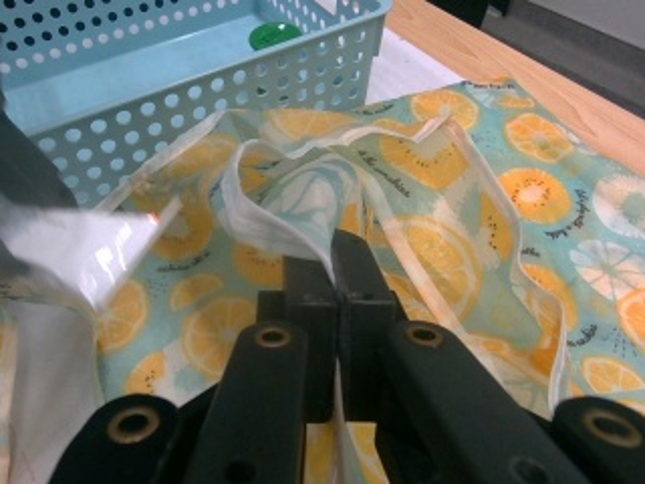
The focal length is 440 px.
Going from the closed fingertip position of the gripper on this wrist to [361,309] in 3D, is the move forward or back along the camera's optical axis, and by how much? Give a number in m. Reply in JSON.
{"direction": "back", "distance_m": 0.033}

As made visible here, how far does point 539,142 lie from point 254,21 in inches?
11.64

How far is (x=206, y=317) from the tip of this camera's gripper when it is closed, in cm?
15.1

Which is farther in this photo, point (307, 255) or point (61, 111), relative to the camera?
point (61, 111)

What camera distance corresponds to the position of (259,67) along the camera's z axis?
0.898ft

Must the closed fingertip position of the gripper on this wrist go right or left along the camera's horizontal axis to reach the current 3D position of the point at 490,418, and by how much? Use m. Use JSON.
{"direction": "right", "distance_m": 0.023}

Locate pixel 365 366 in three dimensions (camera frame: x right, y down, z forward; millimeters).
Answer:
(8, 22, 80)

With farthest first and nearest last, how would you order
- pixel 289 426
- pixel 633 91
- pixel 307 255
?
pixel 633 91
pixel 307 255
pixel 289 426

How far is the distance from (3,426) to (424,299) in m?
0.213

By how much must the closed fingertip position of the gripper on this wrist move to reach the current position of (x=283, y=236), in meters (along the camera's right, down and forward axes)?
(-0.009, -0.008, 0.007)

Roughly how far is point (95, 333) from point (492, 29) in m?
1.910

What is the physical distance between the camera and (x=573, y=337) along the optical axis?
24.4 cm

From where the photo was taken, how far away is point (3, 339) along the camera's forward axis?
0.205m

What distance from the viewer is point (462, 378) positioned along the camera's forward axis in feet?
0.210

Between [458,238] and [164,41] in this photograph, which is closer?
[458,238]

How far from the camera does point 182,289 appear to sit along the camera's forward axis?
255mm

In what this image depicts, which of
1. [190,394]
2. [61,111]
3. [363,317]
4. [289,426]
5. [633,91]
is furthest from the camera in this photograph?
[633,91]

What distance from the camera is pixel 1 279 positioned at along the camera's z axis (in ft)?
0.410

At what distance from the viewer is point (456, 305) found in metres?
0.234

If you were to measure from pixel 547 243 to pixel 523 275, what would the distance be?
0.150ft

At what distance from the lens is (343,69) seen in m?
0.312

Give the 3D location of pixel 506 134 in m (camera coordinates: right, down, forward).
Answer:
(0.133, -0.079, 0.332)

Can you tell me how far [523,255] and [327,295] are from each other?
0.221 m

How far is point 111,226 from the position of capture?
136 mm

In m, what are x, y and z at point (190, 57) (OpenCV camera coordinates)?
(-0.127, -0.177, 0.408)

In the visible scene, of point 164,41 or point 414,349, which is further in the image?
point 164,41

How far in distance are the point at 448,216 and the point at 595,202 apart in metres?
0.120
